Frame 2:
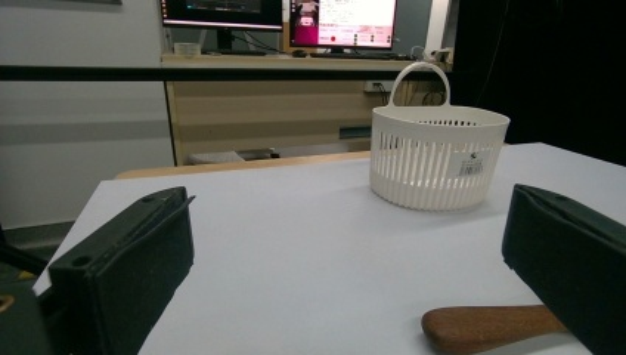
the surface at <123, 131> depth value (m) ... 1.28
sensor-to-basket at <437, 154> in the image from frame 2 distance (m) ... 0.33
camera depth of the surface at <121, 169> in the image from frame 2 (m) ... 1.33
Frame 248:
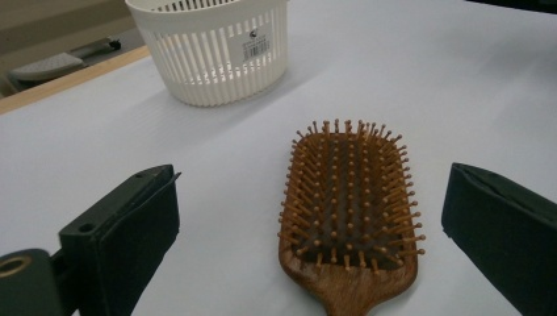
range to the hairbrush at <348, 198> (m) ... 0.17
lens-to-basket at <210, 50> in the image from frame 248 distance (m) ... 0.26
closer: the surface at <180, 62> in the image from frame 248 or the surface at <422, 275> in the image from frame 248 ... surface at <422, 275> in the image from frame 248
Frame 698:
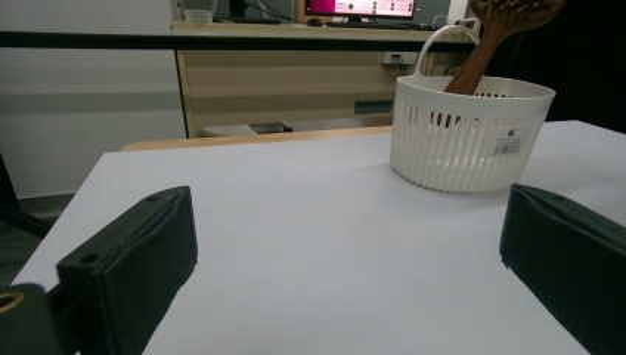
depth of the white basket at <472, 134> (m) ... 0.30
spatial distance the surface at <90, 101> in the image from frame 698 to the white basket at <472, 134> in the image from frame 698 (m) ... 1.37
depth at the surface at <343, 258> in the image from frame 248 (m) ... 0.16
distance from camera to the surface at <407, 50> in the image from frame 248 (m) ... 0.36
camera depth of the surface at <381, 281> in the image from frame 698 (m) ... 0.22
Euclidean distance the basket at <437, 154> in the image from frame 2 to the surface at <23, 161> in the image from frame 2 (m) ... 1.49
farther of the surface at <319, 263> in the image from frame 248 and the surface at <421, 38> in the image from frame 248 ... surface at <421, 38> in the image from frame 248
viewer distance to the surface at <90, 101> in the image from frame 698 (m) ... 1.21
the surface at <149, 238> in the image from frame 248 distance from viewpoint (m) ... 0.07
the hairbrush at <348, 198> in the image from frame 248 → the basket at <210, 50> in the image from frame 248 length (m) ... 0.18
